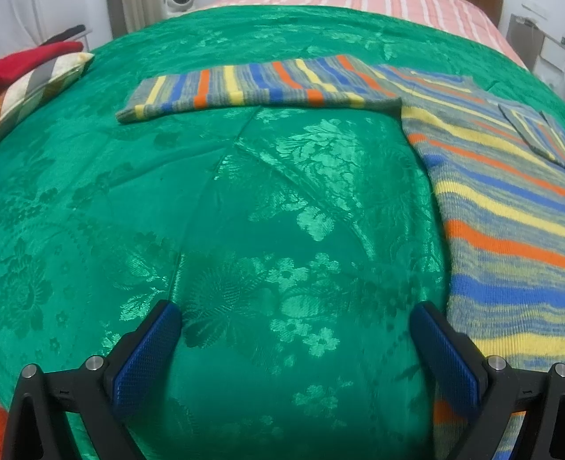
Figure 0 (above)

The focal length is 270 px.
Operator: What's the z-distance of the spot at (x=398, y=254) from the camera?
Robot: 10.8 cm
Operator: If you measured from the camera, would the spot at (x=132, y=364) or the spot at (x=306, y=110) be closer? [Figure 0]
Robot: the spot at (x=132, y=364)
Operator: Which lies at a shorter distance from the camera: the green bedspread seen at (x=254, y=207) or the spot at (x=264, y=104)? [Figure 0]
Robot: the green bedspread seen at (x=254, y=207)
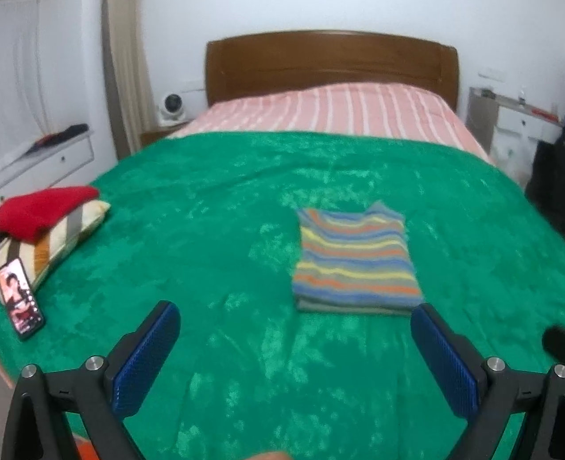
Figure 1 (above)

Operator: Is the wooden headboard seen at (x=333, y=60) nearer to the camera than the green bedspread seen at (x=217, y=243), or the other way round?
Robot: the green bedspread
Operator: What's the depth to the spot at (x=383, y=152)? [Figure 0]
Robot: 15.3 cm
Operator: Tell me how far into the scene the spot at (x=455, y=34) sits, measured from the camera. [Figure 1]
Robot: 131.4 cm
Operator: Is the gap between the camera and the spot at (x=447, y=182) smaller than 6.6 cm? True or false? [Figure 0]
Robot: false
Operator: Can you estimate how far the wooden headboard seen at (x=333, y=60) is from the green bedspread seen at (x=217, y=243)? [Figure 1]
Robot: 167.1 cm
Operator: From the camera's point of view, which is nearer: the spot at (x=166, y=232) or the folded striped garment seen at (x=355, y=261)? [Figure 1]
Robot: the folded striped garment seen at (x=355, y=261)
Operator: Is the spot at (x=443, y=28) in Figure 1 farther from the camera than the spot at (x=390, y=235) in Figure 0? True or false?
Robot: true
